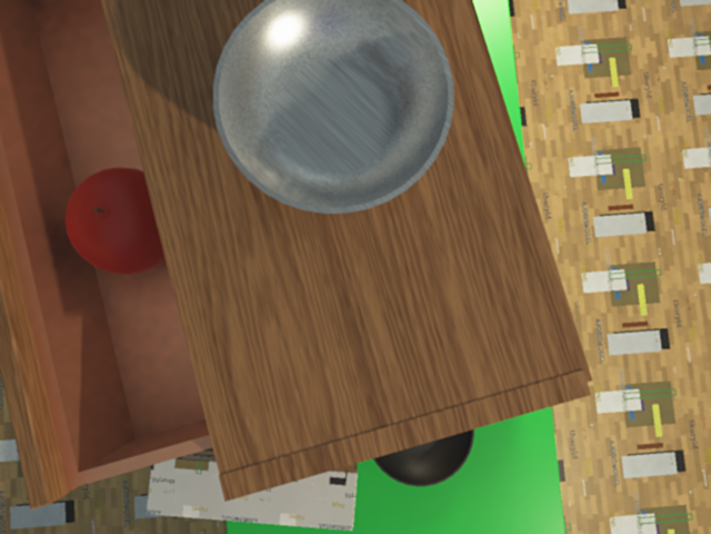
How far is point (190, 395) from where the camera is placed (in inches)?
16.22

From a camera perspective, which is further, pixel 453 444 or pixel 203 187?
pixel 453 444

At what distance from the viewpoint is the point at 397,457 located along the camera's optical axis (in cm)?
78.3

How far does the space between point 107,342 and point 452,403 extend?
272 mm

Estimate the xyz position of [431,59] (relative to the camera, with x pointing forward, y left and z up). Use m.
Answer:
(0.282, -0.041, 0.111)

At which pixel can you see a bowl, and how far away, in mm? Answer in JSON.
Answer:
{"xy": [333, 101], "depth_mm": 303}

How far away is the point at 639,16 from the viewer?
1.70m

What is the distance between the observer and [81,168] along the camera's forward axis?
42.7cm

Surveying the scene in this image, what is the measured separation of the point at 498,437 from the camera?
79.8 centimetres

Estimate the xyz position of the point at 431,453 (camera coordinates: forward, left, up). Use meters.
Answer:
(0.789, -0.114, -0.280)

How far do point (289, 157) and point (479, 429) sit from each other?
24.83 inches

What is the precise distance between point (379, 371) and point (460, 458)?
0.54 m

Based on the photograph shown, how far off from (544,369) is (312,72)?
0.704ft

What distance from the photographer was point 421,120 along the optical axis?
0.29 m

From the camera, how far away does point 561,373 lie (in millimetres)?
294

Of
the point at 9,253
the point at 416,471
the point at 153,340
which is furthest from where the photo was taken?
the point at 416,471

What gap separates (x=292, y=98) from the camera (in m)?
0.30

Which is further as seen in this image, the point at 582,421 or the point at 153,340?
the point at 582,421
